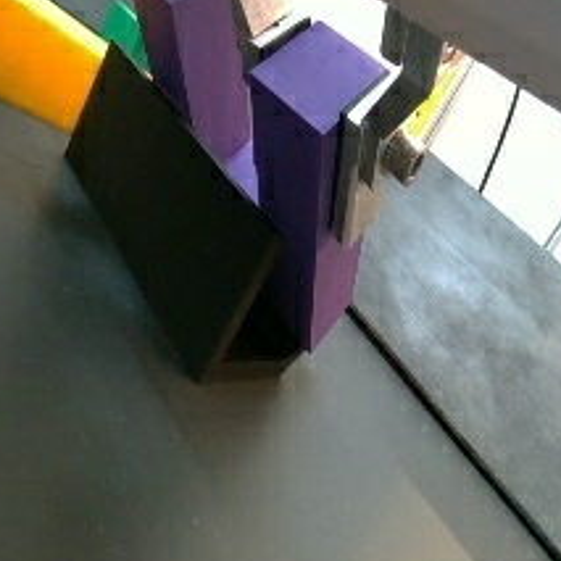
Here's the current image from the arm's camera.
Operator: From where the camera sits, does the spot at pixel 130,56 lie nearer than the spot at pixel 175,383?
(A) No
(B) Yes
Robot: A
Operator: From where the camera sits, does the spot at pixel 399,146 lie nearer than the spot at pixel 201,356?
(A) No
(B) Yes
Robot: B
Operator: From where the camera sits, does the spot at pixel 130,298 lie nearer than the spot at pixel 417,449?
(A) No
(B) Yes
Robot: B
